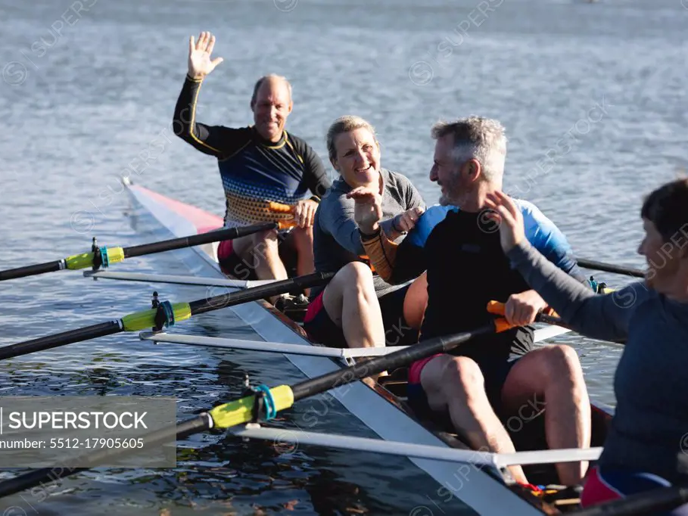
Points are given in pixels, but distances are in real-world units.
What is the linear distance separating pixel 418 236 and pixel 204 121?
98.6 ft

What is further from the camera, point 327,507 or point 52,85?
point 52,85

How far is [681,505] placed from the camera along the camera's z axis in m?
6.65

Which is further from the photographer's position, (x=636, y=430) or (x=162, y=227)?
(x=162, y=227)

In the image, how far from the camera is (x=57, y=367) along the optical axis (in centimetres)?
1494

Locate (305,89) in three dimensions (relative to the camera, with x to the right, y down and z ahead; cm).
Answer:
(-94, -409, 4825)

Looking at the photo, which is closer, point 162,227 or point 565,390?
point 565,390

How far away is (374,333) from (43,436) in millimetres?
2189

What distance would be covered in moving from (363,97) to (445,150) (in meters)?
37.9

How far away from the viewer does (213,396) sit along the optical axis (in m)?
13.9

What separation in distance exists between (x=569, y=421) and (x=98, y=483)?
11.2 feet

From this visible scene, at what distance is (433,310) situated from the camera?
376 inches

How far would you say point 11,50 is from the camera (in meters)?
59.7

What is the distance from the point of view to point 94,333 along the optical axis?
39.1 feet

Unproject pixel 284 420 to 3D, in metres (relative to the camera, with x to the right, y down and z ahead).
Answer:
(-0.38, 1.04, 12.75)

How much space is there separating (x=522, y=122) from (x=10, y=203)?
15962mm

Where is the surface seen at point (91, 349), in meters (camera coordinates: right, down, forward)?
(-2.03, 0.74, 15.93)

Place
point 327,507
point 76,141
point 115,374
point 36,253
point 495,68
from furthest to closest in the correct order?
point 495,68, point 76,141, point 36,253, point 115,374, point 327,507

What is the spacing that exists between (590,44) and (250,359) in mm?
57760

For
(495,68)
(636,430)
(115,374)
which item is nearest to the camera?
(636,430)

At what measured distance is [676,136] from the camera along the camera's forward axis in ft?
121

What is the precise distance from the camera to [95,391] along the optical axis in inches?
548

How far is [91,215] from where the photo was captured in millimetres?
25997
